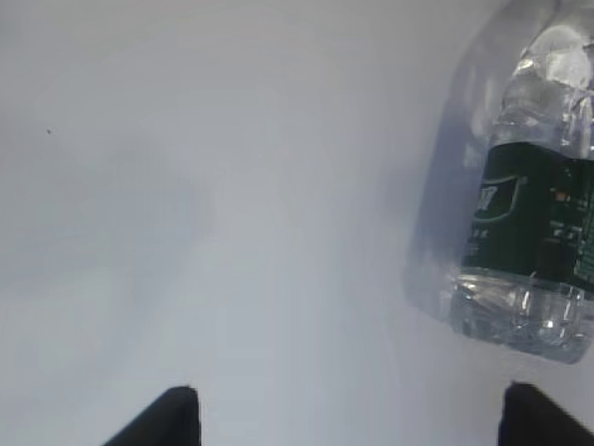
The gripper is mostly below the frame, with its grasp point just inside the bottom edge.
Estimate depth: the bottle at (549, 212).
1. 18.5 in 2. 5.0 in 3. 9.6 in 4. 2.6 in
3. 9.6 in
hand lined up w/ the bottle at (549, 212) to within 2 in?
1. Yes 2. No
2. No
